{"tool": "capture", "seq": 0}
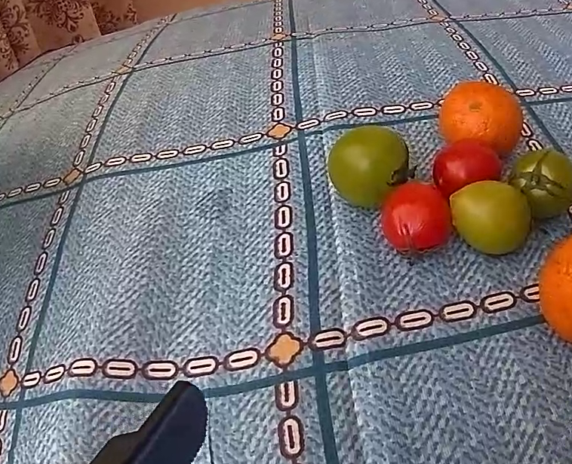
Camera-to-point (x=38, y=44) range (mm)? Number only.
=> 638
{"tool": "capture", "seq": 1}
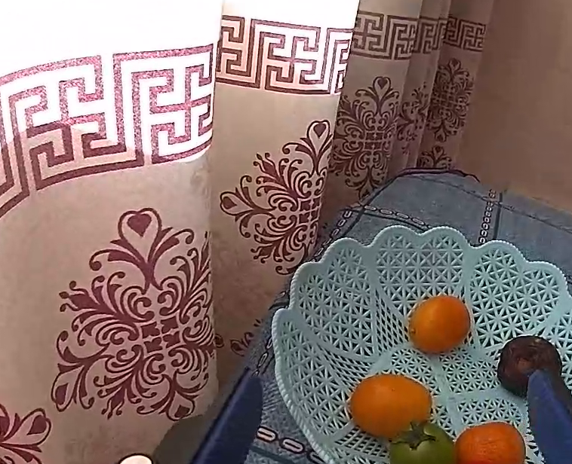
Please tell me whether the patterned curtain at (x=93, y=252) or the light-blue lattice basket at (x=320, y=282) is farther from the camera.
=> light-blue lattice basket
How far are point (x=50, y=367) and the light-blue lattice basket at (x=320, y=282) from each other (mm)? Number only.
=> 163
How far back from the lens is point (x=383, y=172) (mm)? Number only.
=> 553
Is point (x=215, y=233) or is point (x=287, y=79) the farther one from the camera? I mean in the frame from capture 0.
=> point (x=287, y=79)
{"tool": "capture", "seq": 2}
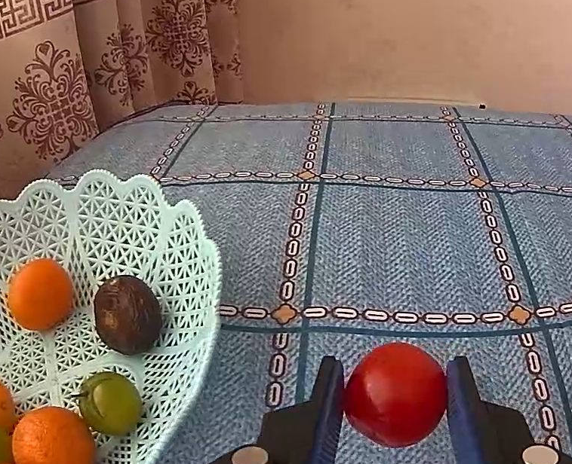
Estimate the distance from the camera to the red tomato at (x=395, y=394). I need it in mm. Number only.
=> 109
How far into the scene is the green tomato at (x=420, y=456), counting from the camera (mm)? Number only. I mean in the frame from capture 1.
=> 190
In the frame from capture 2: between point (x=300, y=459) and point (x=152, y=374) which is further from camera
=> point (x=152, y=374)
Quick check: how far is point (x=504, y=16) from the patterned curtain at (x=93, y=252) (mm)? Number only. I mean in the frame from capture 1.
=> 1051
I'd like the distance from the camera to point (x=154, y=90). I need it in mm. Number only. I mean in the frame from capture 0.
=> 304
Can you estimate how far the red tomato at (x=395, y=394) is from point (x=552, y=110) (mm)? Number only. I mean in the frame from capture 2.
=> 1130
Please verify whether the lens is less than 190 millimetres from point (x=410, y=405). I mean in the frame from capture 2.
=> yes
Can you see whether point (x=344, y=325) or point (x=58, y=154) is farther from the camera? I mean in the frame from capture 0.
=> point (x=58, y=154)
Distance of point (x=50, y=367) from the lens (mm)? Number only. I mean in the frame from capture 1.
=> 191
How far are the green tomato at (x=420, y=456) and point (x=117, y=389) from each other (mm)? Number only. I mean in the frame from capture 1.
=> 166
